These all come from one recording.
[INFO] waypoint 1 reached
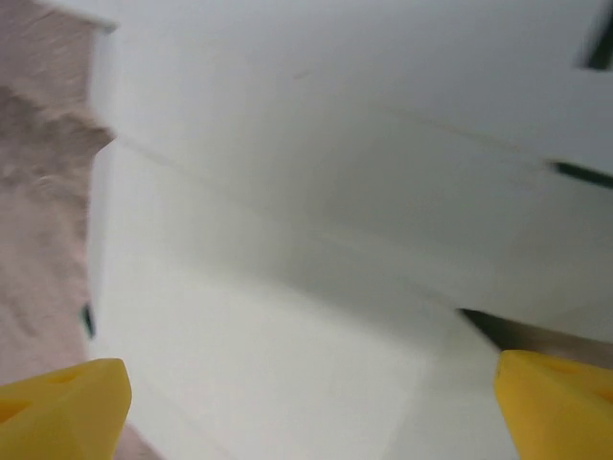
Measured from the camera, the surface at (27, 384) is 3.0 in away.
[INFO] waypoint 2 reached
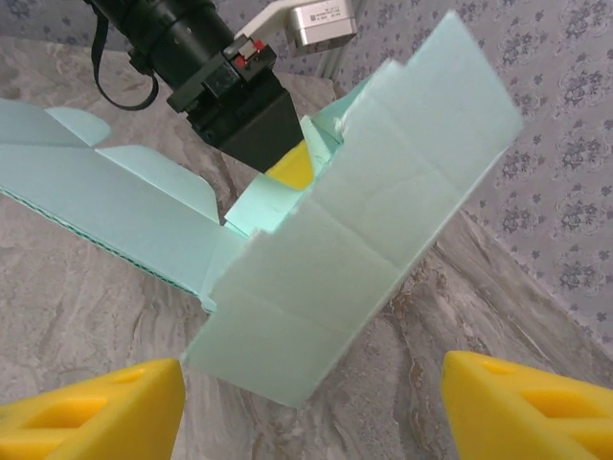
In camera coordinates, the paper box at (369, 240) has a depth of 3.6 in.
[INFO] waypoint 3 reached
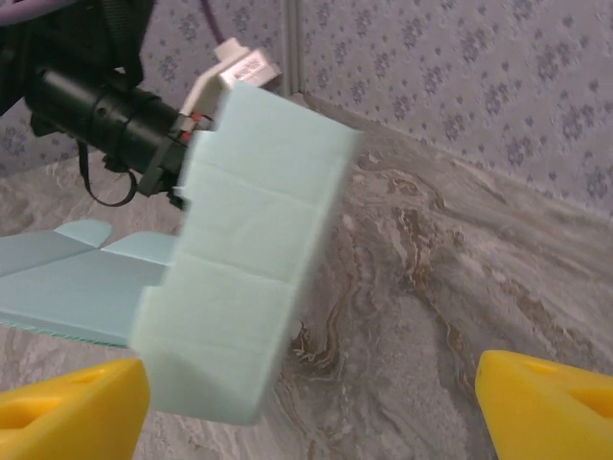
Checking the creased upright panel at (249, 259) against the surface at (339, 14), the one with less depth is the creased upright panel at (249, 259).
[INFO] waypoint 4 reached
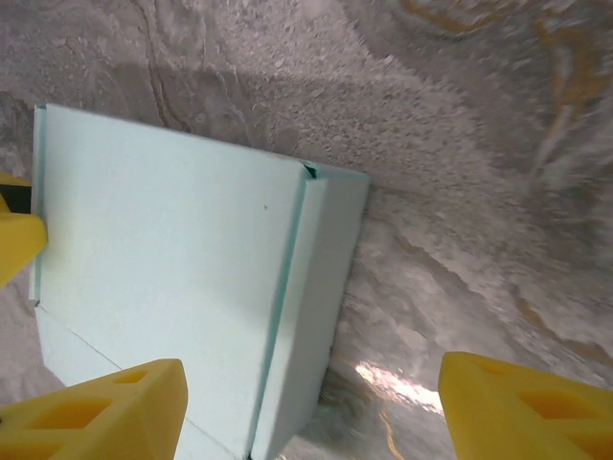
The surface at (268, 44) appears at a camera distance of 6.2 in.
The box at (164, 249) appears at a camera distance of 5.4 in.
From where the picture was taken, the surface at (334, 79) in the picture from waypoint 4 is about 5.7 in away.
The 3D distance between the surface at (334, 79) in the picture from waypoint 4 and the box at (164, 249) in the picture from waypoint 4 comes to 3.6 in.
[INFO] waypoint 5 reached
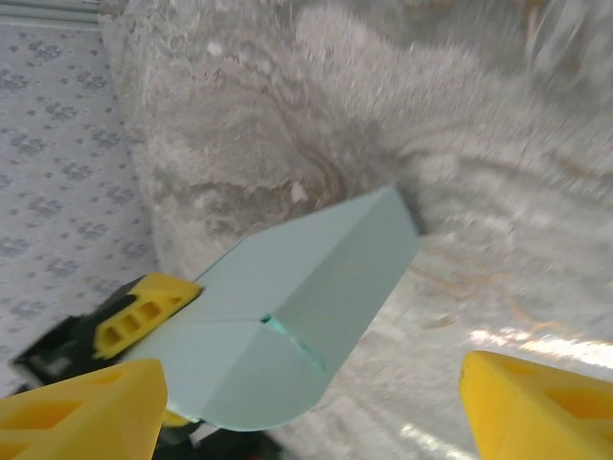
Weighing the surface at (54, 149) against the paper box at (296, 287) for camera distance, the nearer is the paper box at (296, 287).
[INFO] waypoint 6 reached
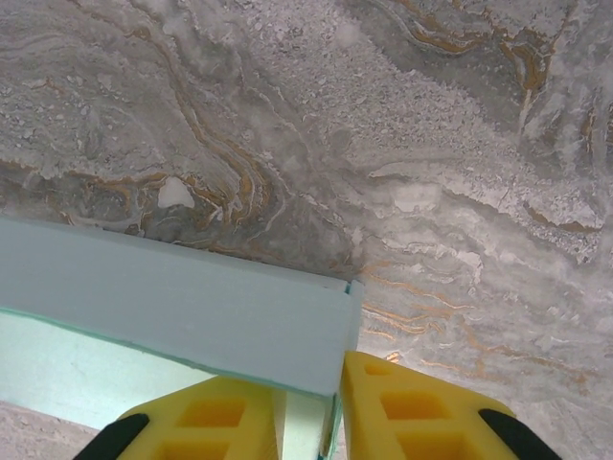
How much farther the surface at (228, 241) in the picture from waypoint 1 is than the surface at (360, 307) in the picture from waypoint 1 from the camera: 1.0 in.
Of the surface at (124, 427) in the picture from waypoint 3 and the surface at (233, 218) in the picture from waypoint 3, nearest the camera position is the surface at (124, 427) in the picture from waypoint 3.
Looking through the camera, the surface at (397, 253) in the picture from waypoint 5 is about 7.7 in away.
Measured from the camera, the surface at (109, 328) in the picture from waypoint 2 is 11.3 in away.
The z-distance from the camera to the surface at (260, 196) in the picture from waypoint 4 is 4.4 in.
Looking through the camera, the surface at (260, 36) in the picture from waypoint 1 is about 5.4 in away.
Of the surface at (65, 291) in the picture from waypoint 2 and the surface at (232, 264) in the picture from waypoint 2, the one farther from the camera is the surface at (65, 291) in the picture from waypoint 2.
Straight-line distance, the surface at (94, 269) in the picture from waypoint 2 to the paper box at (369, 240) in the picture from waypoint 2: 11.9 in.
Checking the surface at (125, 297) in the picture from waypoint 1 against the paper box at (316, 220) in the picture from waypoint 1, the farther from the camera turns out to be the surface at (125, 297) in the picture from waypoint 1.
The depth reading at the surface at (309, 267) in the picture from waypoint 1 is 5.4 in.
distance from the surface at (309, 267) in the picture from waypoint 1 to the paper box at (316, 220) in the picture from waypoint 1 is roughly 0.7 in
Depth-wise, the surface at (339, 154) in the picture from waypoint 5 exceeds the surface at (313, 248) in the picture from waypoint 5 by 2.9 in.
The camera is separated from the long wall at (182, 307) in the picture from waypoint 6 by 3.7 in.
